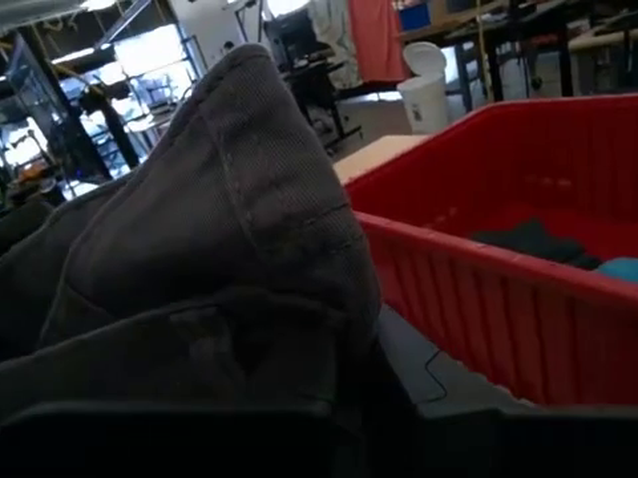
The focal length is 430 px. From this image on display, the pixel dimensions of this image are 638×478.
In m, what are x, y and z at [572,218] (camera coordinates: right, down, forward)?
(0.368, -0.030, 0.642)

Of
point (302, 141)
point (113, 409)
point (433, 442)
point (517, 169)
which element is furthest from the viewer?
point (517, 169)

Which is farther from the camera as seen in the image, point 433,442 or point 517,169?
point 517,169

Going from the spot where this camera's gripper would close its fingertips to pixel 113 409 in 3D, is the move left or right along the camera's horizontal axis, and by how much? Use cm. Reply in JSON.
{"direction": "left", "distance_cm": 2.2}

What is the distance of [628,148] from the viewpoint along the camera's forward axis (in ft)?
1.820

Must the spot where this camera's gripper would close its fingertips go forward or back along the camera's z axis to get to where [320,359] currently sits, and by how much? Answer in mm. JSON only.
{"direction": "back", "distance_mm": 37}

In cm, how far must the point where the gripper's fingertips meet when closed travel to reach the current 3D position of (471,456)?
6.3

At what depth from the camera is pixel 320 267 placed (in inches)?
3.77

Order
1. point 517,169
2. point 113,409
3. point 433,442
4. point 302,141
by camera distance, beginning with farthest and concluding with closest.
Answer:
1. point 517,169
2. point 302,141
3. point 433,442
4. point 113,409

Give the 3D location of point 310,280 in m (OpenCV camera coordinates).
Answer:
(-0.002, 0.009, 0.097)

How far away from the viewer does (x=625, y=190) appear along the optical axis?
22.77 inches

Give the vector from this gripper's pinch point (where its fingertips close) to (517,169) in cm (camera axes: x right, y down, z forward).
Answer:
(30.3, -12.8, 57.5)

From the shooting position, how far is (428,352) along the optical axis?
0.246 ft

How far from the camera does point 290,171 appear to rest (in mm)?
96

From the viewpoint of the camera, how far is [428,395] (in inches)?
2.45

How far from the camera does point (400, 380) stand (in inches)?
2.67

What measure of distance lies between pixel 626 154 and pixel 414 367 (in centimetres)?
63.3

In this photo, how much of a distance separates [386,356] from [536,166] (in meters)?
0.676

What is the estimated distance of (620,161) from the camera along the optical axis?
57.0 centimetres

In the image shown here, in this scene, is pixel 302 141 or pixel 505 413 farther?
pixel 302 141

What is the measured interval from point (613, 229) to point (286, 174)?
0.644 m

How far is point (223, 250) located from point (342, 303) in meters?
0.030

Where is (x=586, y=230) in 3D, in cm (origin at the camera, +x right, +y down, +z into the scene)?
(37.3, -1.2, 61.5)

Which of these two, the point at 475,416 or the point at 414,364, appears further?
the point at 414,364

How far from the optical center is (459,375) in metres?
0.068

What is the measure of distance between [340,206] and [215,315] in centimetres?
4.0

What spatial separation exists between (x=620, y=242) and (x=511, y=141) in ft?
0.687
